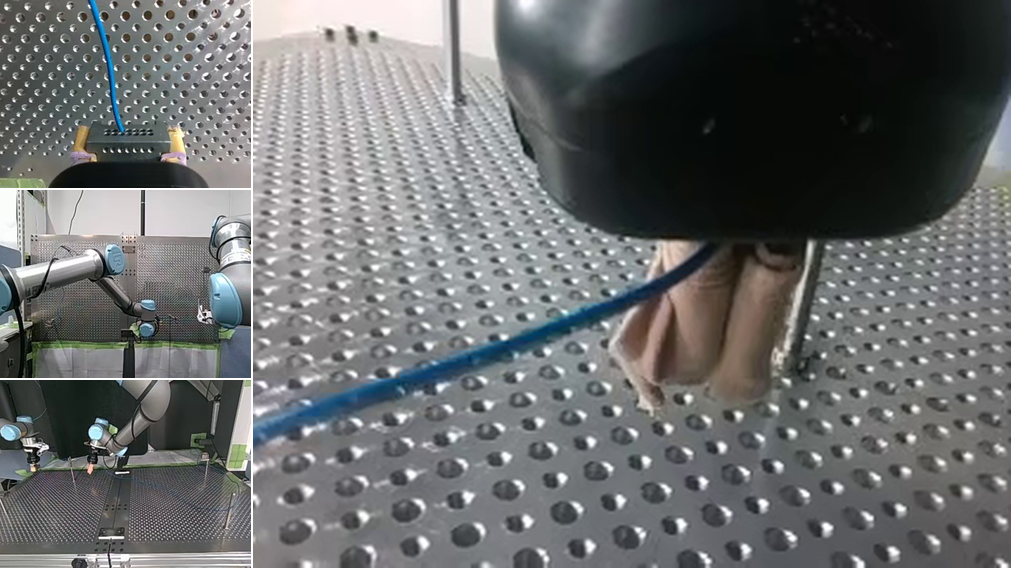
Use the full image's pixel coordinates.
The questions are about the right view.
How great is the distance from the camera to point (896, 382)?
0.286 metres

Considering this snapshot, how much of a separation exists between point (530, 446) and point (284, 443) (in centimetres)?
7.4

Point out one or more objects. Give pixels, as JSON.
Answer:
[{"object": "thin post", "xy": [799, 311]}, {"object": "blue cable", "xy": [406, 382]}]

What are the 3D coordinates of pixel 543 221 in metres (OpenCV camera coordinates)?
(-0.049, -0.035, 0.402)

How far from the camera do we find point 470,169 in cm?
46.4

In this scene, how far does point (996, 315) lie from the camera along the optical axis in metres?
0.344

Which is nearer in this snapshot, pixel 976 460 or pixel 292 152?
pixel 976 460

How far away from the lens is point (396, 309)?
307 mm

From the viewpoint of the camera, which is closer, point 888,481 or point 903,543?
point 903,543

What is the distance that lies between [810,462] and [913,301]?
0.143 m

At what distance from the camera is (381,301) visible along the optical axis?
1.021ft

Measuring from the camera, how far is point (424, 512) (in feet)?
0.683

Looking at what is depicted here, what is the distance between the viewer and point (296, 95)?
0.571m

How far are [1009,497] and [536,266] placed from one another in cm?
22.6

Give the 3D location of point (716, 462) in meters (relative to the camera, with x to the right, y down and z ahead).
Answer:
(0.028, 0.059, 0.236)

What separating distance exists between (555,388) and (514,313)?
0.189 feet

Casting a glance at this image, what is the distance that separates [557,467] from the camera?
0.229 meters

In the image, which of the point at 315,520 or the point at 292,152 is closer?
the point at 315,520
